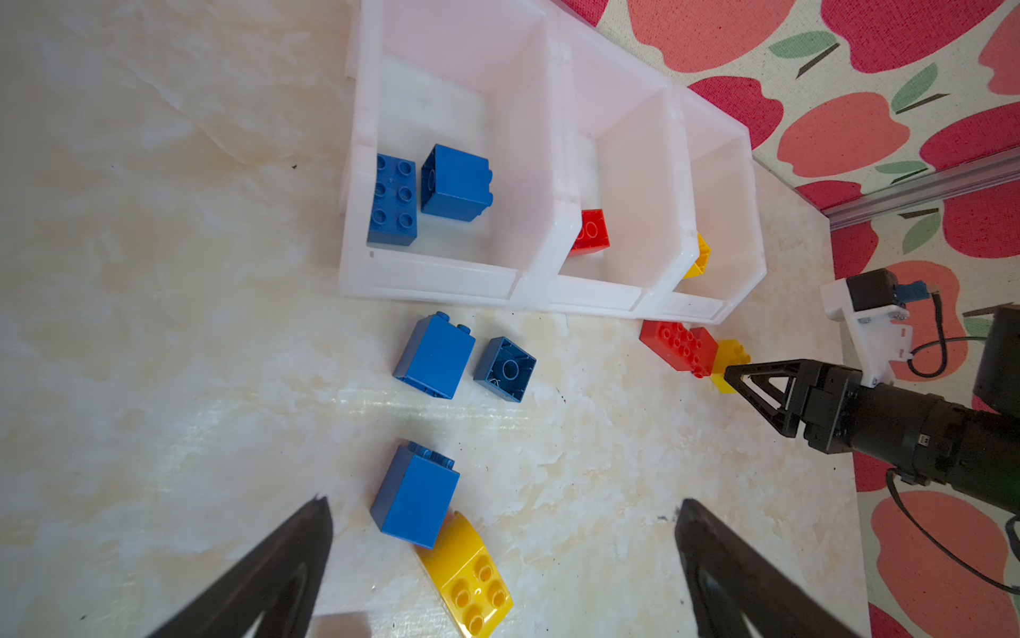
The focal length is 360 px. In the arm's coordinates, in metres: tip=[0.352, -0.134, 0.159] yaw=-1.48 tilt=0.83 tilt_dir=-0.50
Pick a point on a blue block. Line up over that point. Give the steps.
Blue block: pixel (414, 497)
Spot straight below the gripper: (381, 444)
Error right in the image ~ 0.012 m
Error up in the image ~ -0.023 m
Image right, in the arm's axes = (cos(yaw), sin(yaw)) = (cos(-1.48), sin(-1.48)) = (0.091, -0.996)
Image up, in the arm's axes = (-sin(yaw), cos(yaw)) = (0.996, 0.091)
Move = error right * image right + error up * image up = 0.012 * (0.091, -0.996) + (-0.023) * (0.996, 0.091) = (-0.022, -0.014) m
Goal = tip + move = (0.352, -0.134) + (-0.022, -0.014) = (0.330, -0.148) m
Distance to move = sqrt((-0.022)**2 + (-0.014)**2) = 0.026 m
Already lined up (within 0.02 m)? 0.026 >= 0.02, so no
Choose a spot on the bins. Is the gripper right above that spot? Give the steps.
Bins: pixel (561, 111)
Spot straight below the gripper: (381, 444)
Error right in the image ~ 0.078 m
Error up in the image ~ 0.189 m
Image right, in the arm's axes = (cos(yaw), sin(yaw)) = (cos(-1.48), sin(-1.48)) = (0.091, -0.996)
Image up, in the arm's axes = (-sin(yaw), cos(yaw)) = (0.996, 0.091)
Move = error right * image right + error up * image up = 0.078 * (0.091, -0.996) + 0.189 * (0.996, 0.091) = (0.195, -0.060) m
Goal = tip + move = (0.352, -0.134) + (0.195, -0.060) = (0.547, -0.194) m
Distance to move = sqrt(0.195**2 + (-0.060)**2) = 0.204 m
Lined up (within 0.02 m)? 0.204 >= 0.02, so no
